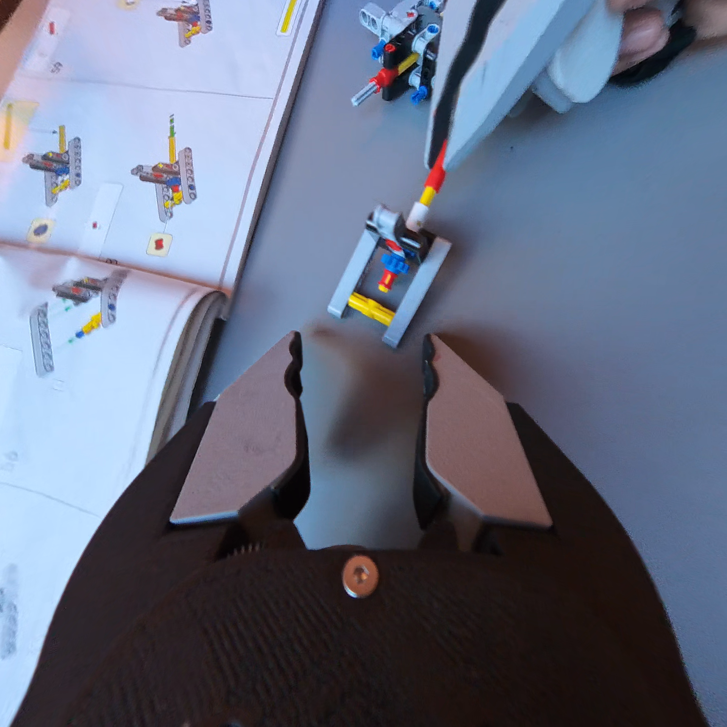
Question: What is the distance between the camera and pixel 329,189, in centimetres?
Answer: Around 17.7 centimetres

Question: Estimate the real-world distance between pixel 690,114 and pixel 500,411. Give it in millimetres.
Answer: Around 221 millimetres

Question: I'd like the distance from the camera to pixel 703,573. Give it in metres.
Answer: Around 0.126 metres

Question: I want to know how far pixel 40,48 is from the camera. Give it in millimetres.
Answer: Around 209 millimetres

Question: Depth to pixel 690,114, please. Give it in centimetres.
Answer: Around 16.8 centimetres

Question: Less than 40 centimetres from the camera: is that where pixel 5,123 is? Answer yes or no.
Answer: Yes

